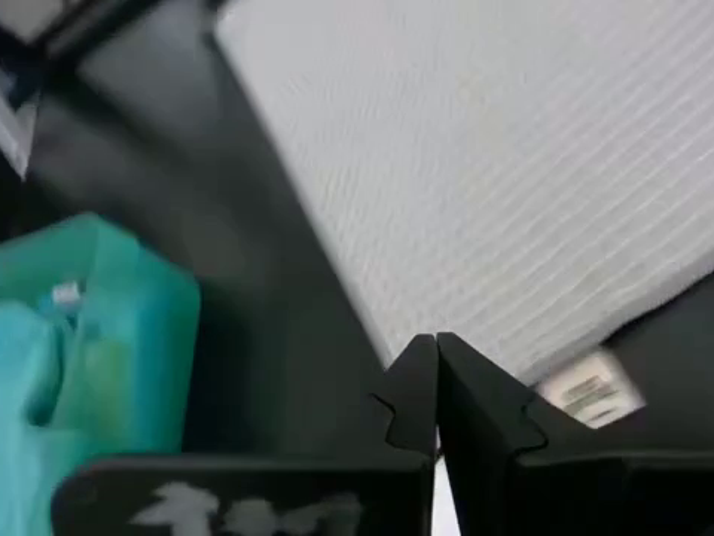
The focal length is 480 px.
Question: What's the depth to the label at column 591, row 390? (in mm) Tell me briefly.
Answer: Close to 154 millimeters.

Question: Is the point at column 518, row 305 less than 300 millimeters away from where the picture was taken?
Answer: yes

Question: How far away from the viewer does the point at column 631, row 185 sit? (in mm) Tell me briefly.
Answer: Maybe 169 millimeters.

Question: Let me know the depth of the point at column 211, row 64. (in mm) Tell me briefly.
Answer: Maybe 356 millimeters.

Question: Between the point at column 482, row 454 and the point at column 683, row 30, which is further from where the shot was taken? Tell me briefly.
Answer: The point at column 683, row 30, I'd say.

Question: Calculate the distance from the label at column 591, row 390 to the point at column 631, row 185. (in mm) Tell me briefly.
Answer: Best guess: 76 millimeters.

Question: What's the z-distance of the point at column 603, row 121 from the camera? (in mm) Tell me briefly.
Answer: About 183 millimeters from the camera.

